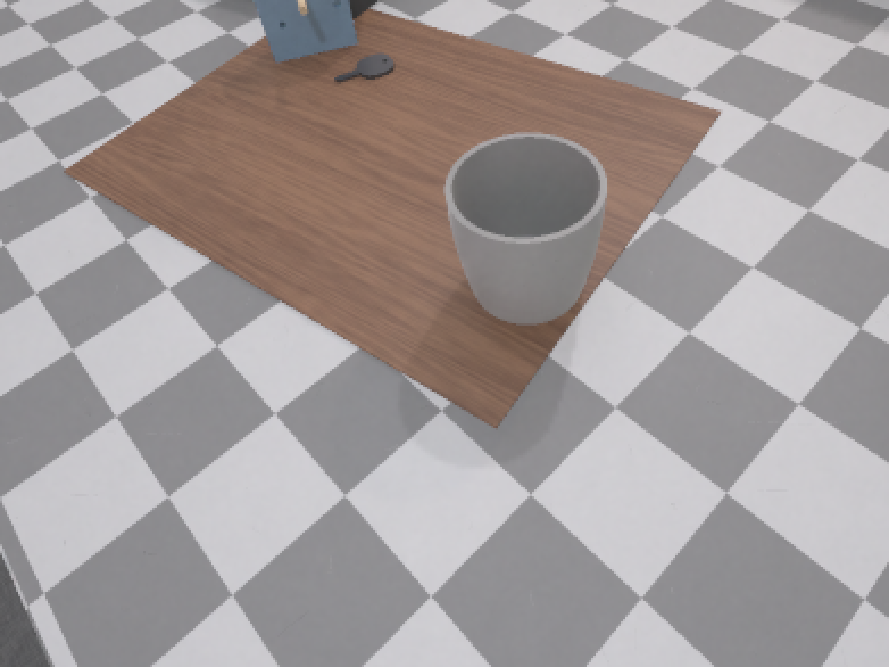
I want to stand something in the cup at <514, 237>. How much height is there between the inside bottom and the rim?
around 0.064 m
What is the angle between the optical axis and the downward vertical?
around 36°
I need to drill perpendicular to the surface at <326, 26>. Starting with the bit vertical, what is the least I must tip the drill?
around 90°
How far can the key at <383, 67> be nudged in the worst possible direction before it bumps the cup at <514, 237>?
around 0.197 m
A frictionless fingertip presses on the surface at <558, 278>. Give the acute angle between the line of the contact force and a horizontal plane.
around 5°
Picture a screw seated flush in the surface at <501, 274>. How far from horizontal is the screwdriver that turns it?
around 4°
